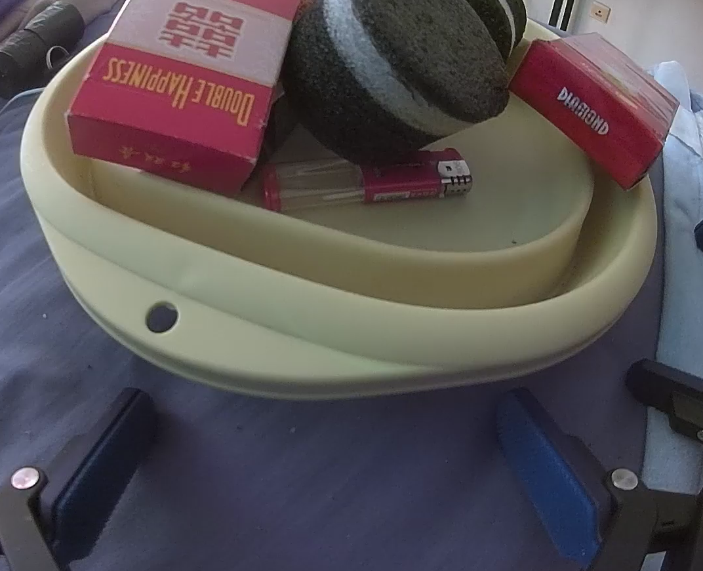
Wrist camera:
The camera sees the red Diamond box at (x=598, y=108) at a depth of 100 mm.
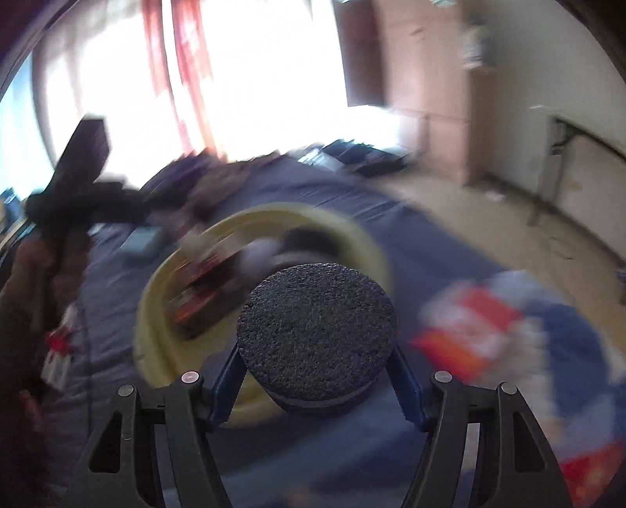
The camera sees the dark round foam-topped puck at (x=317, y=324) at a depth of 93 mm.
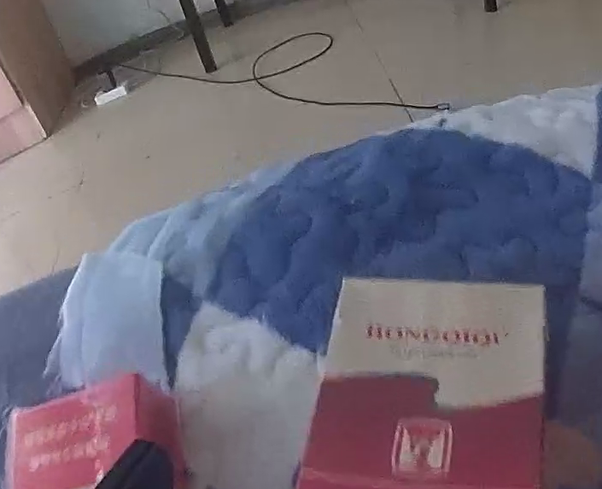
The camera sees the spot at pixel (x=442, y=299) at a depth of 111 mm.
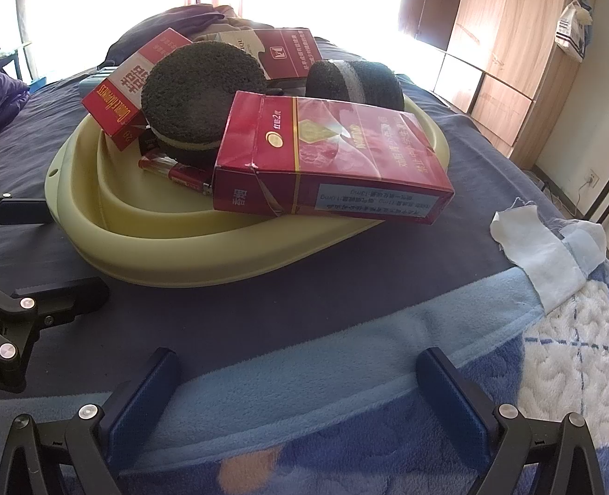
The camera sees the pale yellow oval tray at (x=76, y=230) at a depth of 97 mm.
